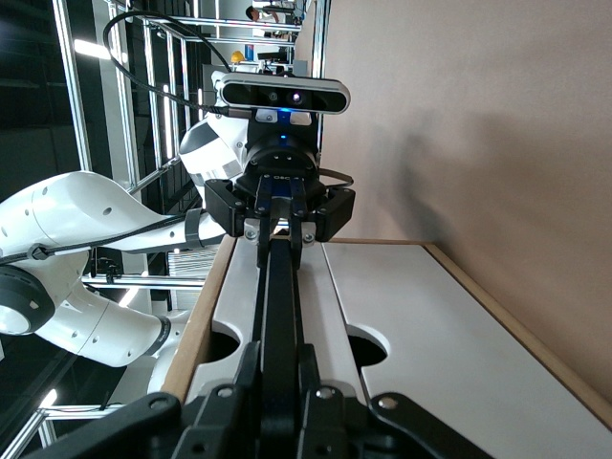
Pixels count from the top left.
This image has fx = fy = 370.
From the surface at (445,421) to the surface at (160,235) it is 38.6 centimetres.
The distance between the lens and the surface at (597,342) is 18.0 centimetres.
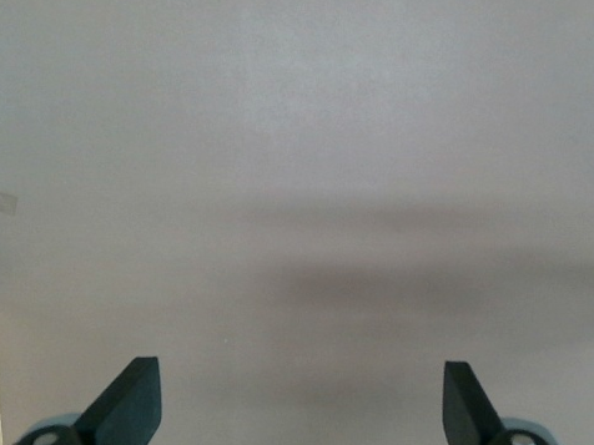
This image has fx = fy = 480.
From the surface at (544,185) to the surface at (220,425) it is 48.3 centimetres.
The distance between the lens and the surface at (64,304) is 60.4 centimetres.
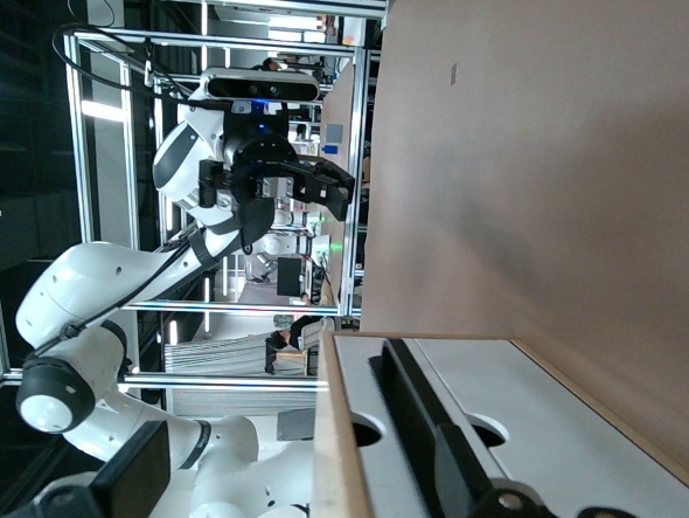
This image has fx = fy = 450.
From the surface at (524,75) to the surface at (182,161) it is 38.3 centimetres.
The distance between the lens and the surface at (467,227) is 62.0 centimetres.
